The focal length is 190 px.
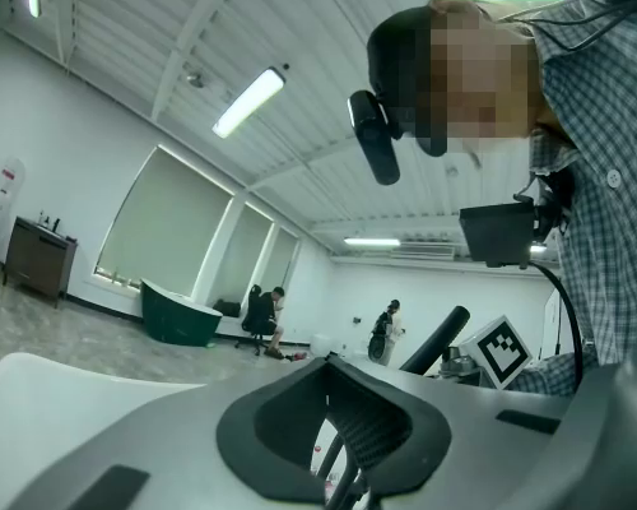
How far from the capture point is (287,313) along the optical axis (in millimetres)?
4574

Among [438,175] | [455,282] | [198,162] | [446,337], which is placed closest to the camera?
[446,337]

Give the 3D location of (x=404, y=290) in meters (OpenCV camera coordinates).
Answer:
(2.064, 0.837, 4.347)

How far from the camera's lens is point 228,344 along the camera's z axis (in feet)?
10.139

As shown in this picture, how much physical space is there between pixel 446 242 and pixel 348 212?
2.006 metres

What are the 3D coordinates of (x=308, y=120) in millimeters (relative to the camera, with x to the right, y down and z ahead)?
(-121, -1652, 2102)

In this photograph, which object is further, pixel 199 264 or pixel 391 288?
pixel 391 288

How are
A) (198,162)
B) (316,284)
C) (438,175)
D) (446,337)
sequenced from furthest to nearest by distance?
(316,284)
(198,162)
(438,175)
(446,337)

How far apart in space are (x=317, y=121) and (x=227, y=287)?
323.2cm

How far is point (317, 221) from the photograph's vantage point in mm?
4552

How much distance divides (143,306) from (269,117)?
300.5 cm

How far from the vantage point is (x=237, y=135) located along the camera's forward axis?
255.6 centimetres

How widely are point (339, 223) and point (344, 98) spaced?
8.714 feet

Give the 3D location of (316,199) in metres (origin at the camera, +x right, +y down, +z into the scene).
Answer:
(-0.037, -1.082, 3.678)

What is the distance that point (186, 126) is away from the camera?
97.63 inches

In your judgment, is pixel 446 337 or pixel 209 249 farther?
pixel 209 249

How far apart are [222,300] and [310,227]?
2547 millimetres

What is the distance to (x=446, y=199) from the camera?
256.3cm

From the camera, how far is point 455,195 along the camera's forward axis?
241.4cm

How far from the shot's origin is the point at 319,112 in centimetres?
196.7

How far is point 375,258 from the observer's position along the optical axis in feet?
15.641

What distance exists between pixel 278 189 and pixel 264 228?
3.113ft

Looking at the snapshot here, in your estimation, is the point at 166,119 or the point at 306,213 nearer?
the point at 166,119
